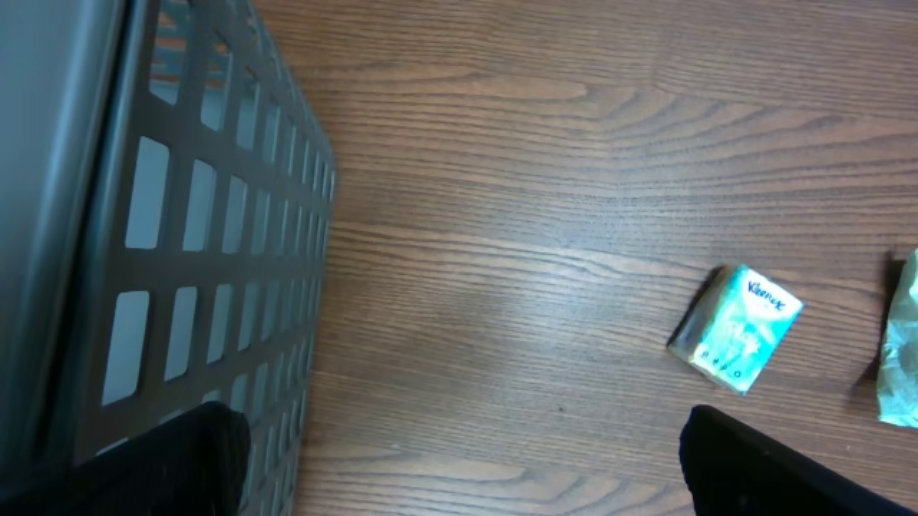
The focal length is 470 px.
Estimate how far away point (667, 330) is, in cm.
33.6
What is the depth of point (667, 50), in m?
0.34
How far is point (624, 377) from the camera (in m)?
0.34
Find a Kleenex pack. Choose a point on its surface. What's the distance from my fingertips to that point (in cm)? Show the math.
Where the fingertips would meet: pixel (455, 424), depth ≈ 9.5 cm
Kleenex pack: pixel (737, 323), depth ≈ 30.6 cm
Forward = object depth − fingertip depth = 30.6 − 9.5 = 21.1 cm
Right of the fingertips ≈ 18.5 cm
Down from the fingertips ≈ 0.9 cm
Straight-line distance = √(forward² + right² + down²) = √(21.1² + 18.5² + 0.9²) = 28.1 cm
